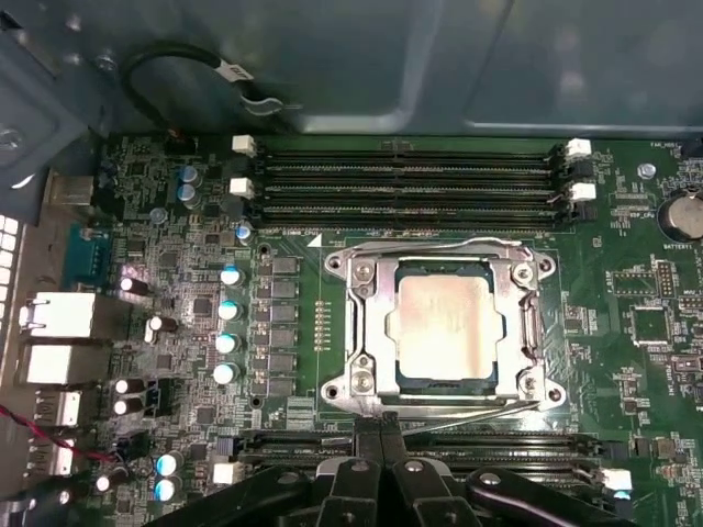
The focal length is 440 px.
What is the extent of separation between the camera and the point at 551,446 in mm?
176

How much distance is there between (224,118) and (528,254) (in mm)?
149

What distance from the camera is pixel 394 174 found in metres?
0.199

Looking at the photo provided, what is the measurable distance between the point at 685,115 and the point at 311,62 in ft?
0.547

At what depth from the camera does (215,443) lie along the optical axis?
0.164 meters

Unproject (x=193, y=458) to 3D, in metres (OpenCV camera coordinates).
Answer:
(-0.064, 0.078, 0.178)

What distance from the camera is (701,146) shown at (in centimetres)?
20.3

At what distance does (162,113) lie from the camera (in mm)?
191

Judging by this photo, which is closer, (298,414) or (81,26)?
(81,26)

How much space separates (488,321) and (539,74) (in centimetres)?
9.9

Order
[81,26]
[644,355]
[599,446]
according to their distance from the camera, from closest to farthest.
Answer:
[81,26], [599,446], [644,355]

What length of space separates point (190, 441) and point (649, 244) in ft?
0.722

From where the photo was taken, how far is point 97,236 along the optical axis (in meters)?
0.194

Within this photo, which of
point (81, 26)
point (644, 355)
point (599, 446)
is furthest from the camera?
point (644, 355)

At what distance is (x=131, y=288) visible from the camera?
0.182 meters

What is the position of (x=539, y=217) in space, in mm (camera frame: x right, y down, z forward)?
(86, -23, 195)

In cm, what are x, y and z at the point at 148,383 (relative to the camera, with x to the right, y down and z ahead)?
(-8.1, 4.7, 17.4)

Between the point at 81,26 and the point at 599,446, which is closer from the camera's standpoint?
the point at 81,26

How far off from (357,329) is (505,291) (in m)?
0.065

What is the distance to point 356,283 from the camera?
0.188 metres

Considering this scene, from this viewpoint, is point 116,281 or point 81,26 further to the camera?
point 116,281

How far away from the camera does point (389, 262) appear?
189 millimetres

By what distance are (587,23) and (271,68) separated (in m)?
0.111
